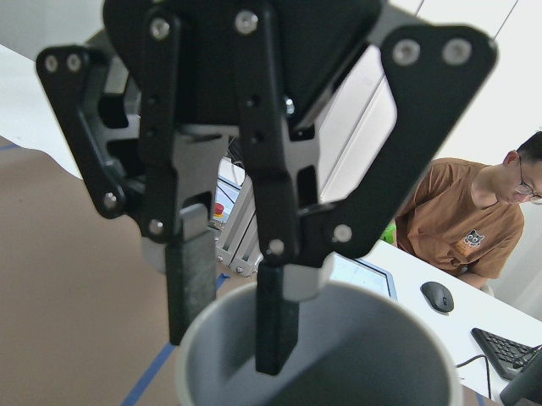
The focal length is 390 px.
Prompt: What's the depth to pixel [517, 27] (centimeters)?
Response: About 203.7 centimeters.

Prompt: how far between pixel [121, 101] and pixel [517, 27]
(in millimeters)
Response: About 2479 millimeters.

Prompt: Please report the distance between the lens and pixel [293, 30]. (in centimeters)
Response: About 9.8 centimeters.

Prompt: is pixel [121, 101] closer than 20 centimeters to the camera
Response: Yep.

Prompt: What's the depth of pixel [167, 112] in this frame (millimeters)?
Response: About 115 millimeters.

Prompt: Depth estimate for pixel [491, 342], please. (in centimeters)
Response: About 90.8 centimeters.

